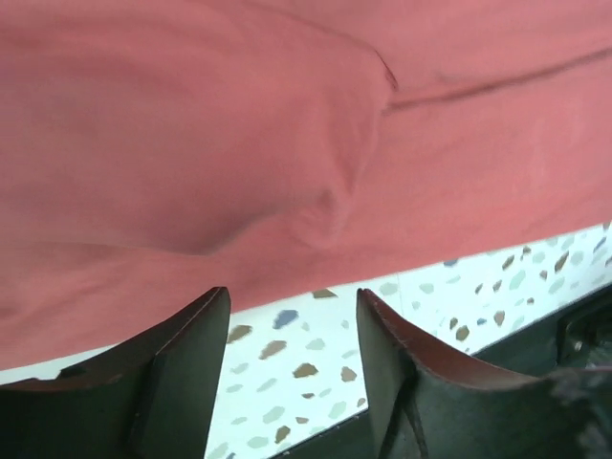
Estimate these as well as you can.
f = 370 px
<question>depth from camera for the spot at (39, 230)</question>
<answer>7 in.</answer>
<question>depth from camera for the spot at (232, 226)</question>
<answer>8 in.</answer>
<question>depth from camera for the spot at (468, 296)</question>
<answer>12 in.</answer>
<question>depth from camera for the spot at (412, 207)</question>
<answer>9 in.</answer>
